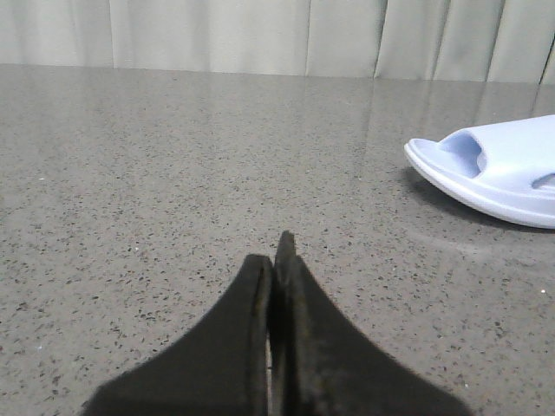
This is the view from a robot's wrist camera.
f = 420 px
Along the viewing direction, how far away is point (91, 235)? Reply in plain English.
26.9 cm from the camera.
Along the viewing direction, how far away is point (150, 182)? Reply in plain English.
33.9 cm from the camera.
Along the viewing direction, how far away is point (389, 321)? Reply in plain English.
21.3 cm from the camera.
Along the viewing direction, how far away is point (58, 145)? Reply in plain English.
40.2 cm from the camera.
Along the viewing direction, how far away is point (45, 189)? Reply in plain English.
32.2 cm from the camera.
